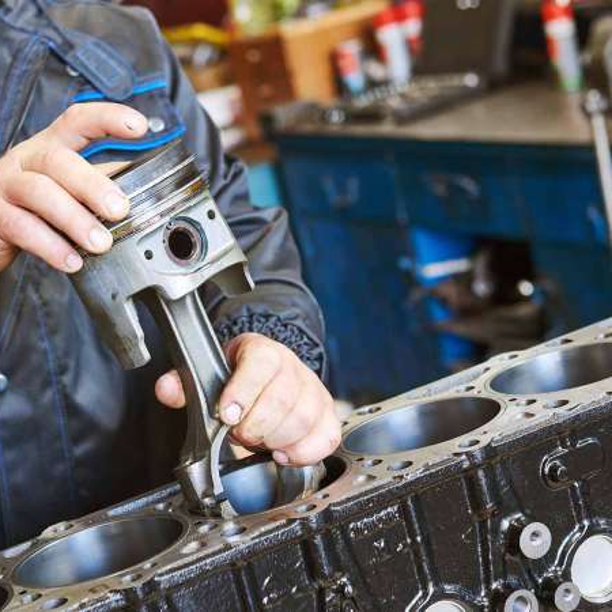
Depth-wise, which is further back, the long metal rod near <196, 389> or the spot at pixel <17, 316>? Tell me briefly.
The spot at pixel <17, 316>, by depth.

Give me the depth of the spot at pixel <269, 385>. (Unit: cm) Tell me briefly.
176 centimetres, roughly.

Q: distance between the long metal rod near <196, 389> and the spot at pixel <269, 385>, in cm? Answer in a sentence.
I'd say 6 centimetres.

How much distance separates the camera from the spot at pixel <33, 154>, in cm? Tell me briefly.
About 166 centimetres.

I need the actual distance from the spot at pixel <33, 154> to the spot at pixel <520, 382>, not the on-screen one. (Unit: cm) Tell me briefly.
roughly 47 centimetres

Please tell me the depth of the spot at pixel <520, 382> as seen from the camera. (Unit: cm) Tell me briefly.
About 184 centimetres.

